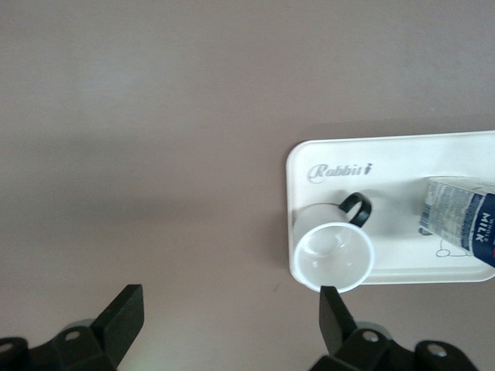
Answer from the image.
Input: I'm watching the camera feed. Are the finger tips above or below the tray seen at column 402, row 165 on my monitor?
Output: The finger tips appear below the tray seen at column 402, row 165 in the picture.
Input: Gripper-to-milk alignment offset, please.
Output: Lining up the fingers on the milk means moving them 0.242 m right and 0.009 m up.
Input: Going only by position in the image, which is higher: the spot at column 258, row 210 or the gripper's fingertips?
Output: In the image, the spot at column 258, row 210 appears higher than the gripper's fingertips.
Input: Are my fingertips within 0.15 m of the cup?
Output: No.
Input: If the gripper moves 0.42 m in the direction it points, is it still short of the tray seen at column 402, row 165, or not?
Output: No.
